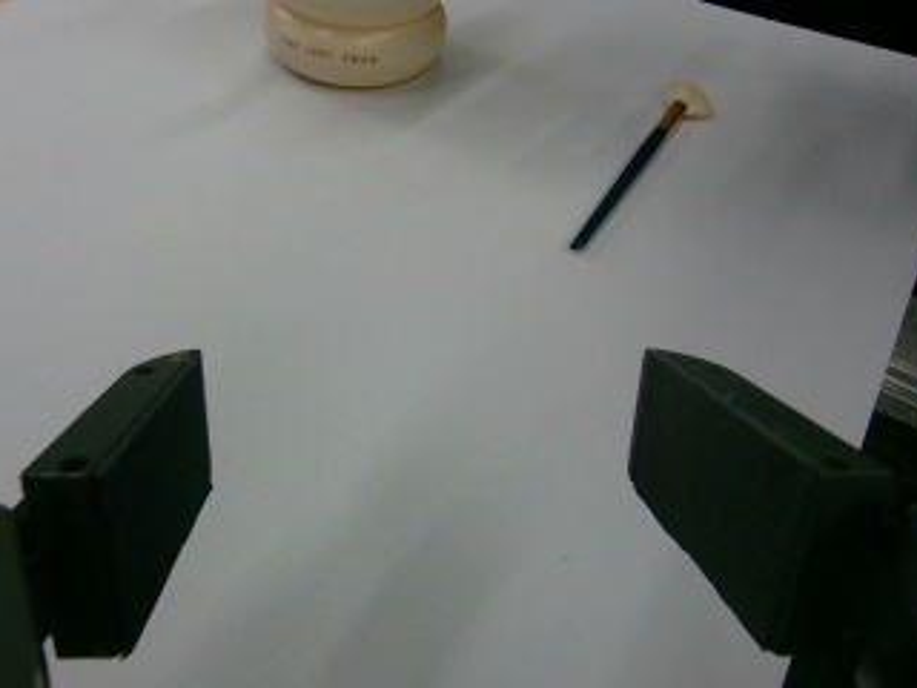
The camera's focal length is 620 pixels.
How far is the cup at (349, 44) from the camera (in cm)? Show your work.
Actual size ≈ 9.2 cm
Opposite edges: (270, 44), (442, 44)
Apparent size = 442 − 270 = 172 px
Distance = focal length × actual size ÷ apparent size = 620 × 9.2 ÷ 172 = 33.2 cm
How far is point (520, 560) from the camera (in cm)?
17.4
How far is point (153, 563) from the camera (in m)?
0.078
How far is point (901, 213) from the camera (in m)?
0.307
